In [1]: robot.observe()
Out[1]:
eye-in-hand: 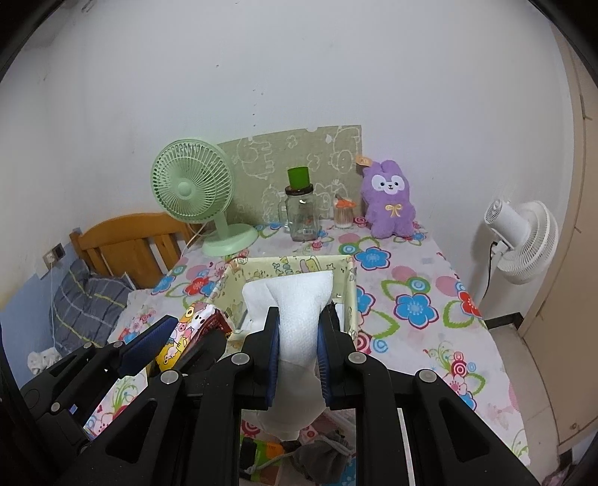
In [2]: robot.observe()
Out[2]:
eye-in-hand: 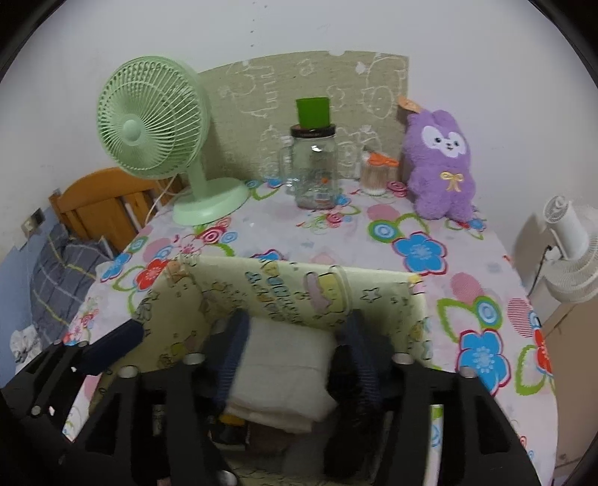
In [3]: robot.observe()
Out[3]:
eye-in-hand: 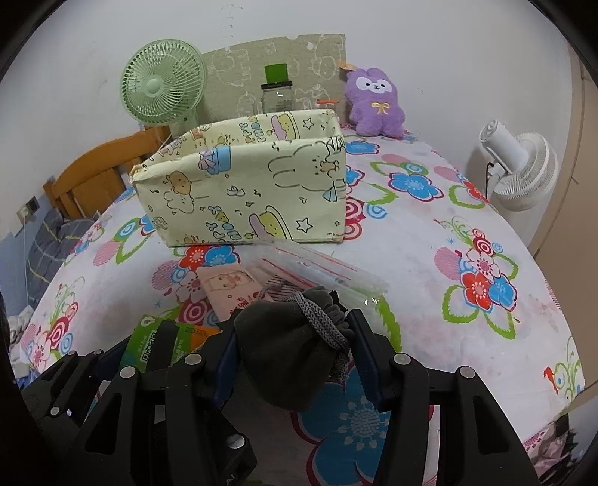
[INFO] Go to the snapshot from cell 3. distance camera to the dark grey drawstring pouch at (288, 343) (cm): 9.4
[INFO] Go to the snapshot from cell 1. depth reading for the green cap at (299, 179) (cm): 53.1
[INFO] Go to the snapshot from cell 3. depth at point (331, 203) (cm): 17.9
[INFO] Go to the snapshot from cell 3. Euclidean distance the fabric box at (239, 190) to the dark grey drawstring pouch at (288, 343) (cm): 12.9
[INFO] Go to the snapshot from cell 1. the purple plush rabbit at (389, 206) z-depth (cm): 53.8
